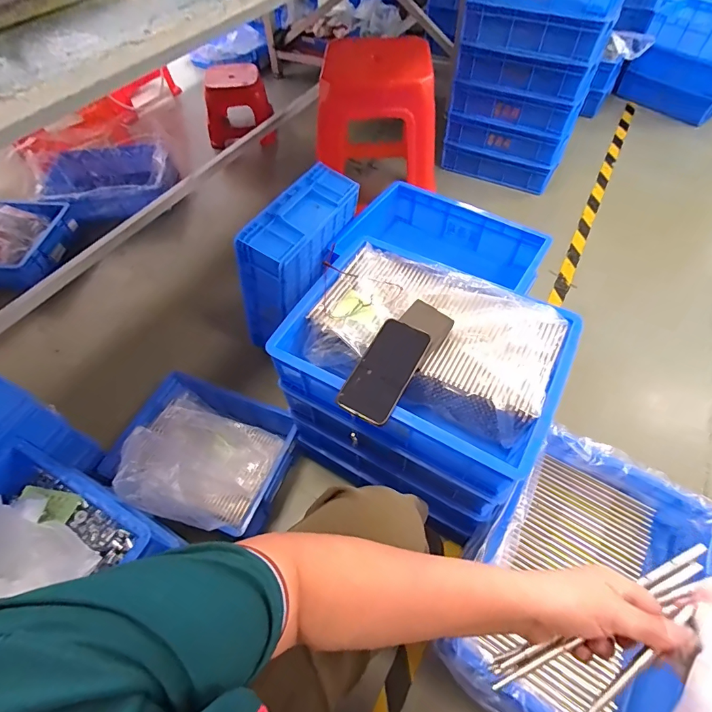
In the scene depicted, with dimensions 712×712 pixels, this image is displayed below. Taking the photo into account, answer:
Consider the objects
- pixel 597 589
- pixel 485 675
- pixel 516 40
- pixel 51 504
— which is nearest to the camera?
pixel 597 589

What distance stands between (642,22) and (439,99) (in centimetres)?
81.1

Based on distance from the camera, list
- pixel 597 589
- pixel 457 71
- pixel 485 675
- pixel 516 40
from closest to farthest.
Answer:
pixel 597 589, pixel 485 675, pixel 516 40, pixel 457 71

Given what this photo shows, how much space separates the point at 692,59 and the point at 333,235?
172.2 centimetres

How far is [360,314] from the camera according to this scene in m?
0.661

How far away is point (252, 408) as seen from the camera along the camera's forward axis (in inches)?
36.47

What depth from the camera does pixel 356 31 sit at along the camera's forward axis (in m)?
1.939

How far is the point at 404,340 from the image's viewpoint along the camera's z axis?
1.953ft

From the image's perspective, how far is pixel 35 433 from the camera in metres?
0.690

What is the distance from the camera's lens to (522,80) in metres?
1.249

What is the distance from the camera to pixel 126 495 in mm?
644

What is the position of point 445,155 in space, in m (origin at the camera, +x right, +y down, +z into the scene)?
(0.329, -0.739, 1.512)

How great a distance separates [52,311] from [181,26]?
0.889 meters

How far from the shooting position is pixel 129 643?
18.8cm

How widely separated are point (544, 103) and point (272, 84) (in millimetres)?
1446

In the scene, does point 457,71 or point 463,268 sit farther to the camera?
point 457,71

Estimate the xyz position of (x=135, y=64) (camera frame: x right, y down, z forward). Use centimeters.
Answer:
(-25.3, -33.3, 46.9)

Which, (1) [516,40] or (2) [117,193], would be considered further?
(2) [117,193]

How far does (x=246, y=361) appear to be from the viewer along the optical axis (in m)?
1.229

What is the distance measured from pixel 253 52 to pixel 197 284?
4.738 ft

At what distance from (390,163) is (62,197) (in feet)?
3.787

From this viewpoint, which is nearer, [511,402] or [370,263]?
[511,402]

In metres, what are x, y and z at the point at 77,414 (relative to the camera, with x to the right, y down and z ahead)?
(-0.788, 0.166, 1.161)
